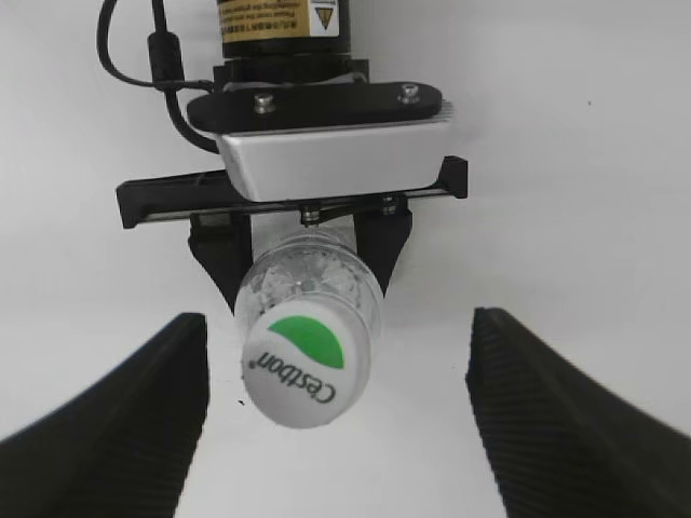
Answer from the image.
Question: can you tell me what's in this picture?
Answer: a black and silver robot gripper holds a clear bottle with a white and green cap over a plain pale surface, with two blurry dark fingers at the lower edges.

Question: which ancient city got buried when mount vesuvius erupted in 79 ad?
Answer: pompeii was buried by the eruption, along with nearby towns like herculaneum.

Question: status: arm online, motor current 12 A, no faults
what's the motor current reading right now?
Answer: 12 A

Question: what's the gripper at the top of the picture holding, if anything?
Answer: a clear plastic bottle

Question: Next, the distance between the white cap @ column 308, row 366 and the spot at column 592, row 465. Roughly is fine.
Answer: 8 cm

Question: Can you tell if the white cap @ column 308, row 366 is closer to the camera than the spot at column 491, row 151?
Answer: yes

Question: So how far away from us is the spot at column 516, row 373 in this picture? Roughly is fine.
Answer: 9 cm

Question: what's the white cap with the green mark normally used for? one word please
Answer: sealing

